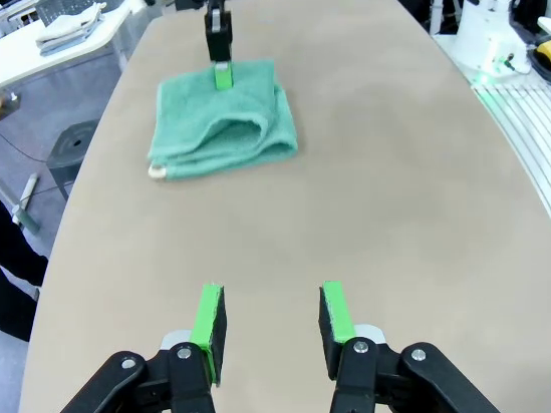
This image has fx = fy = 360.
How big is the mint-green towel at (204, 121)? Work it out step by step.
Real span ≈ 18.1 cm
Endpoints: (154, 131), (287, 105)
Span in pixels = √((287 − 154)² + (131 − 105)²) = 136 px
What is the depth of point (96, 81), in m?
2.502
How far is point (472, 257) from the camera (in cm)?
32.2
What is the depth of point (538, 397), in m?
0.226
